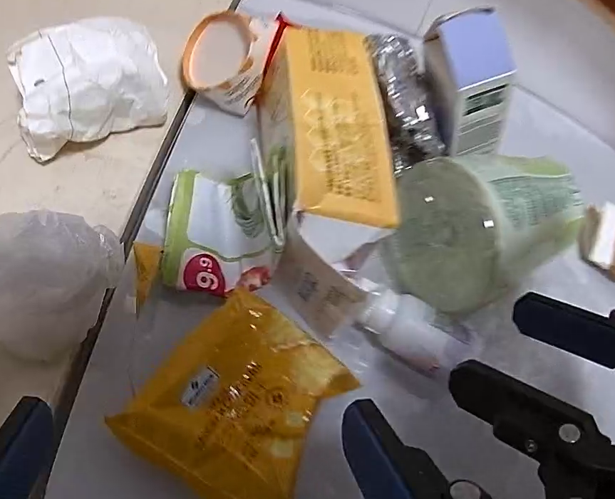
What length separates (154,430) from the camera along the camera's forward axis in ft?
0.436

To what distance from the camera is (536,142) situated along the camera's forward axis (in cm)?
31.9

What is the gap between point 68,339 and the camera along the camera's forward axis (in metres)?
0.147

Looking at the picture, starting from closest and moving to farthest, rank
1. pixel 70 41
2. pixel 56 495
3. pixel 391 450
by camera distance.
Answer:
pixel 391 450 → pixel 56 495 → pixel 70 41

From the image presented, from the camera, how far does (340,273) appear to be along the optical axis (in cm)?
16.2

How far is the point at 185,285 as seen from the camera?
0.174m

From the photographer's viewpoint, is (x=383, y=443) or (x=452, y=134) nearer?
(x=383, y=443)

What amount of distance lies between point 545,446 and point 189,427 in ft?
0.401

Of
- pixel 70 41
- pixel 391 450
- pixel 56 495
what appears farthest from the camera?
pixel 70 41

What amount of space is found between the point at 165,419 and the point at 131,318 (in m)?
0.048

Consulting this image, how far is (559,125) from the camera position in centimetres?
34.5

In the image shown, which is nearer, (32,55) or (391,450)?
(391,450)

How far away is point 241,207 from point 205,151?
0.139ft

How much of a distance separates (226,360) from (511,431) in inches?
4.22

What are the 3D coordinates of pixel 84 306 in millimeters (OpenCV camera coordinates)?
(-82, 21, 146)

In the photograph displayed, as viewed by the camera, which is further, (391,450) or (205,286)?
(205,286)

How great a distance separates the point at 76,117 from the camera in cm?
17.7

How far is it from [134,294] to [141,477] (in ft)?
0.245

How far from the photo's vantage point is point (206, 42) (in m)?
0.217

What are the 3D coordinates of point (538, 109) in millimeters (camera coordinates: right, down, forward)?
(218, -128, 347)

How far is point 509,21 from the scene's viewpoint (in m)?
0.311

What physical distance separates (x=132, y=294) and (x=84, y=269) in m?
0.030

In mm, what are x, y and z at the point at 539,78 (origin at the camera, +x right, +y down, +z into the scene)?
(226, -158, 346)
